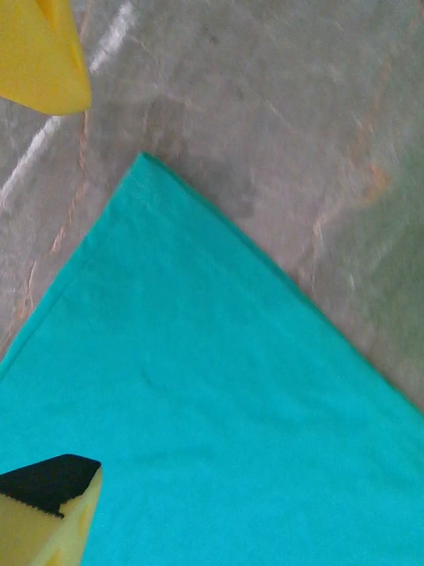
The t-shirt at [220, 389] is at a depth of 0.182 metres.
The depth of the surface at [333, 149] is 0.151 metres.
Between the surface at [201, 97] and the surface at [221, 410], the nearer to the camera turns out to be the surface at [201, 97].
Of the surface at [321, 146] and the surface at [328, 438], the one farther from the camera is the surface at [328, 438].
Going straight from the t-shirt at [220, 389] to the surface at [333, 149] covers 0.128 metres.
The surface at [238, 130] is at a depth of 0.151 metres.
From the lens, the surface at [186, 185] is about 0.158 metres away.
